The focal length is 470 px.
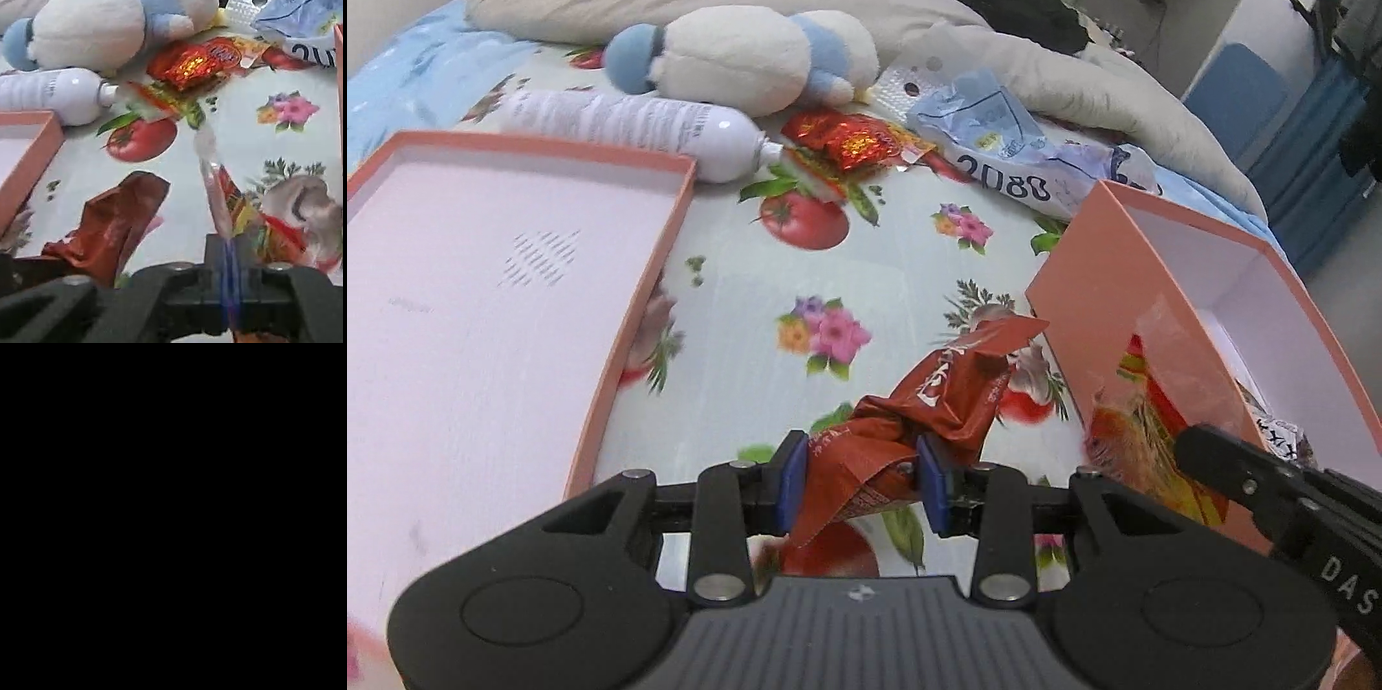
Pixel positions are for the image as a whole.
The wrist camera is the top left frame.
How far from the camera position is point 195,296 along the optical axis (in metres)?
0.10

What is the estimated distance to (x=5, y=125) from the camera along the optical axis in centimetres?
49.6

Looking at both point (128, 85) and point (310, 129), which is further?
point (128, 85)

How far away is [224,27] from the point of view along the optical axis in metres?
0.57

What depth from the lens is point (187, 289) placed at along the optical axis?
101mm

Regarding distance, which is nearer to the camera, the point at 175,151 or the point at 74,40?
the point at 175,151

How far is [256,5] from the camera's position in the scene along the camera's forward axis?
552mm

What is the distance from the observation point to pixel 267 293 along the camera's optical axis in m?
0.10

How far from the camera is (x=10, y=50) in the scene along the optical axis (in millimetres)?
531

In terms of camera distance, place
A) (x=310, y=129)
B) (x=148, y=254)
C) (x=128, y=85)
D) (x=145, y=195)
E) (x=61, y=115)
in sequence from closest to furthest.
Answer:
1. (x=145, y=195)
2. (x=148, y=254)
3. (x=310, y=129)
4. (x=61, y=115)
5. (x=128, y=85)

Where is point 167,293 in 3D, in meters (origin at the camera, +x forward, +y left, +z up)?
(0.095, 0.001, -0.025)

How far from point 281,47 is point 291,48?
0.02 m

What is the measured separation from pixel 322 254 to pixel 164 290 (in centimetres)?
23.6

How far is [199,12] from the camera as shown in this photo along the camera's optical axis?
1.735 ft

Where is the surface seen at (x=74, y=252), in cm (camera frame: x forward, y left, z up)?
(23.3, 4.9, -4.1)

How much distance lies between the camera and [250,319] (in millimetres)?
96

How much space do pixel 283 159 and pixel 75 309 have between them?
0.32 metres

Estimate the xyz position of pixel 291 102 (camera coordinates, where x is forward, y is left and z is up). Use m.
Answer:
(0.433, -0.113, 0.065)

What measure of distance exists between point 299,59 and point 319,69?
0.098ft

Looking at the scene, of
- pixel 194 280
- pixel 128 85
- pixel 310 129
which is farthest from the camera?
pixel 128 85

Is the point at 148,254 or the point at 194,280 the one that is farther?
the point at 148,254
